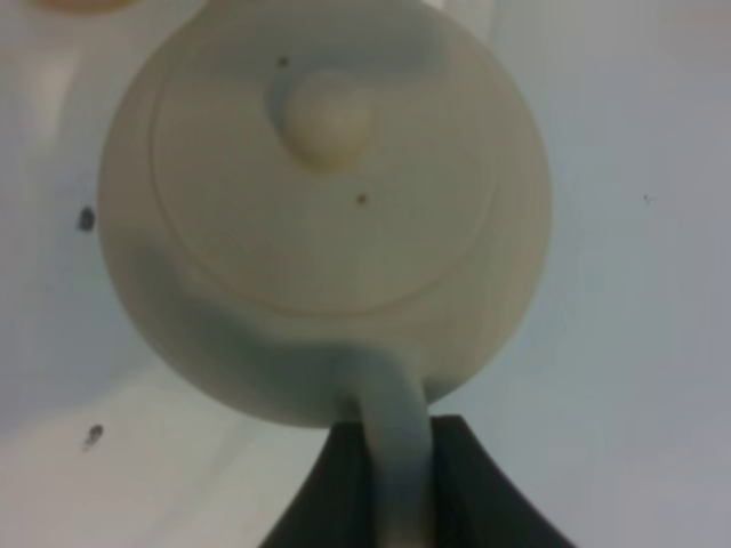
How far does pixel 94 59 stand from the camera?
20.2 cm

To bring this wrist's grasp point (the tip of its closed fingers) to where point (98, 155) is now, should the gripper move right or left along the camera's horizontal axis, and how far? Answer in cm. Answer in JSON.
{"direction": "left", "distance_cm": 8.5}

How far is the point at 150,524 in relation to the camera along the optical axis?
29.0 cm

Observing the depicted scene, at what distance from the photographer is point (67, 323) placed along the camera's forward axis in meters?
0.226

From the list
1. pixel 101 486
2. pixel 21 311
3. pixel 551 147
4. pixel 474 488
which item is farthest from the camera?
pixel 551 147

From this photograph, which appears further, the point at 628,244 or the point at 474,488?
the point at 628,244

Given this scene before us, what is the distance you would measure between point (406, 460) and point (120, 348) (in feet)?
0.560

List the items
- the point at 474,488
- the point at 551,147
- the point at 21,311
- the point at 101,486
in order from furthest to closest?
the point at 551,147
the point at 101,486
the point at 21,311
the point at 474,488

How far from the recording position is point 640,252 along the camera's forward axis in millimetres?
341

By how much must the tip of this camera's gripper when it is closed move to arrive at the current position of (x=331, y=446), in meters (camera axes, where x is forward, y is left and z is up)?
(-0.016, 0.008, 0.004)

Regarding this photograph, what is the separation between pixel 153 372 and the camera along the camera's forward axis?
26.2 centimetres

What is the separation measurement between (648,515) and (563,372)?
102 millimetres

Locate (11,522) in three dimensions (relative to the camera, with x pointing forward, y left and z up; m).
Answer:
(0.234, 0.119, -0.082)

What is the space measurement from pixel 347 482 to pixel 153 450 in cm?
20.8

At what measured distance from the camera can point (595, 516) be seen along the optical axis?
0.376 m

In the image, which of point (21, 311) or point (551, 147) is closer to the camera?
point (21, 311)

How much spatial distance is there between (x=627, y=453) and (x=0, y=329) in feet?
0.999

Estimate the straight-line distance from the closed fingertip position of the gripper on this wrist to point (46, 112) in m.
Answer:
0.140

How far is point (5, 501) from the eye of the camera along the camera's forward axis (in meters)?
0.229

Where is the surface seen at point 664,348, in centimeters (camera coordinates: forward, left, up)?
(35.6, -15.0, -3.7)

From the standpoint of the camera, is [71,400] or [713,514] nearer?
[71,400]

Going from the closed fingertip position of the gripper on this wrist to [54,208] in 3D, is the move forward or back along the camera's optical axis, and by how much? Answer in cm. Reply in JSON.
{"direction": "forward", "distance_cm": 8.7}

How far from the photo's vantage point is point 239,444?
29.9 cm

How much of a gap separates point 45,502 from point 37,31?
6.19 inches

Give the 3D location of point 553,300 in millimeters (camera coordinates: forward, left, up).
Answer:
(340, -90, -12)

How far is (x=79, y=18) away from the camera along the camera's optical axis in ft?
0.633

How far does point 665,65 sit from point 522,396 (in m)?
0.170
